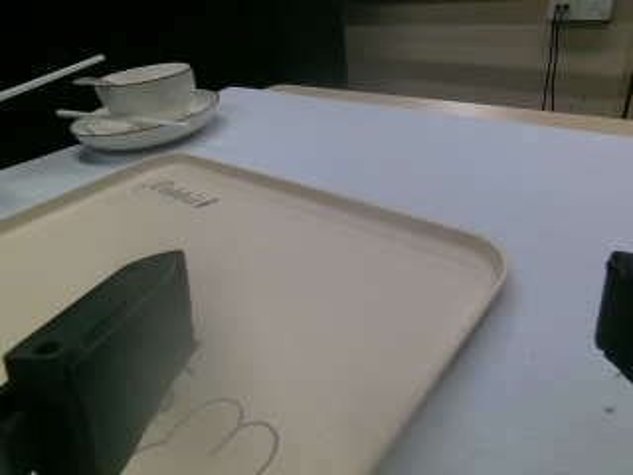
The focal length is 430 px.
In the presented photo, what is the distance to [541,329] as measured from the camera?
20.7 cm

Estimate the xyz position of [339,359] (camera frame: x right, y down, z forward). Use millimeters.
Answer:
(11, 60, 211)

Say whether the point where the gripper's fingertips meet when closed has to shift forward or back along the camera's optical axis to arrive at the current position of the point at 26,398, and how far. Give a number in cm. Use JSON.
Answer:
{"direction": "back", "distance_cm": 5.0}

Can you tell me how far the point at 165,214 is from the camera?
36.7 centimetres

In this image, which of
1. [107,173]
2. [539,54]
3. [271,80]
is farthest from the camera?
[539,54]

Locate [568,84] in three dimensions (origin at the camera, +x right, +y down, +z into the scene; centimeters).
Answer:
(90.7, -55.3, 146.5)

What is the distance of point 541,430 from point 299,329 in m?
0.123

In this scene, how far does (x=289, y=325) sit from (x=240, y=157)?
264mm

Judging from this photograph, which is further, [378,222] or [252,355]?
[378,222]

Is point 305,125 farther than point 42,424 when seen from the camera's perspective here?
Yes

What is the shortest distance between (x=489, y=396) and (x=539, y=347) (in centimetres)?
3.9

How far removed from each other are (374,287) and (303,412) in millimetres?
87

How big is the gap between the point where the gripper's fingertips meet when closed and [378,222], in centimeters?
19.5

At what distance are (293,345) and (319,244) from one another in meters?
0.090

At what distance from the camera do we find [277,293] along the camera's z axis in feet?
0.854

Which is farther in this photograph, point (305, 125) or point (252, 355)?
point (305, 125)

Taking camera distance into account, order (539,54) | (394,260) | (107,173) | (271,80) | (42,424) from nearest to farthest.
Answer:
(42,424) → (394,260) → (107,173) → (271,80) → (539,54)

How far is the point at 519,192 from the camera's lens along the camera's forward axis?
31.7 cm

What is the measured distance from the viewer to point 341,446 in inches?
6.85

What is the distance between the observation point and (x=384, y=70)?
1969 millimetres

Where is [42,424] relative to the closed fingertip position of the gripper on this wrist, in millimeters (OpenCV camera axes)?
(-56, 19, -50)

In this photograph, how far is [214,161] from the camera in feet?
1.385

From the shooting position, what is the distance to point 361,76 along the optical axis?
2.079 metres

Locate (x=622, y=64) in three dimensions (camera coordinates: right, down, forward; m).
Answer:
(1.011, -0.575, 1.329)

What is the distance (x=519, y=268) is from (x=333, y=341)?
121 mm

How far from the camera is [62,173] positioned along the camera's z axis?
48.9cm

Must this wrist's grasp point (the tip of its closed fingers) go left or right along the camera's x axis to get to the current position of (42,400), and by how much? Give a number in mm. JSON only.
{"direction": "left", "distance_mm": 55}
